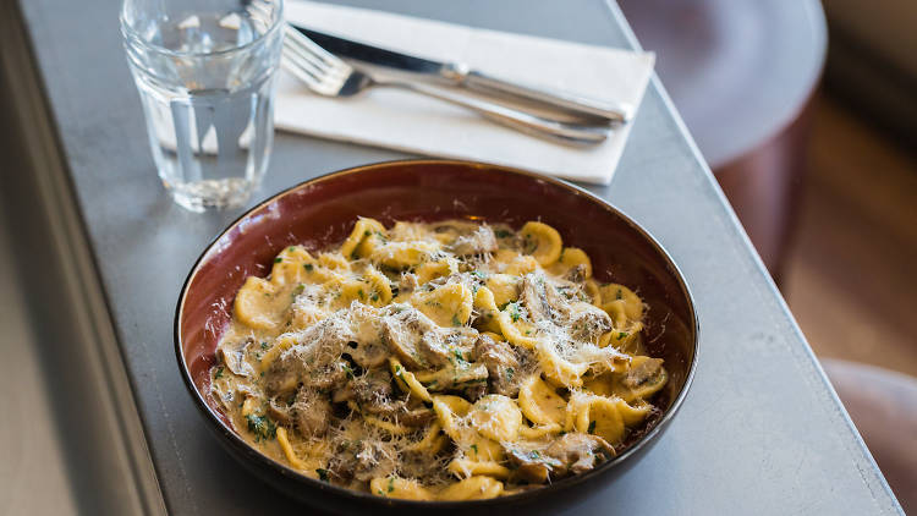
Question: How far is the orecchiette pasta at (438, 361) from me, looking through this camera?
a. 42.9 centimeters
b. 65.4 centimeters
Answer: b

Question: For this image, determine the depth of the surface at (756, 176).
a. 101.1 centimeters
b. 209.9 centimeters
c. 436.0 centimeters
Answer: a

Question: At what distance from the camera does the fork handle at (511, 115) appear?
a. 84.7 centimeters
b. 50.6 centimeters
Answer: a

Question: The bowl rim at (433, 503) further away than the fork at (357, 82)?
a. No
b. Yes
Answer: a

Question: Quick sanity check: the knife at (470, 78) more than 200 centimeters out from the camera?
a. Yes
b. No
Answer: b

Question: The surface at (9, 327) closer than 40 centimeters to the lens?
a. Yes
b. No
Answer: b

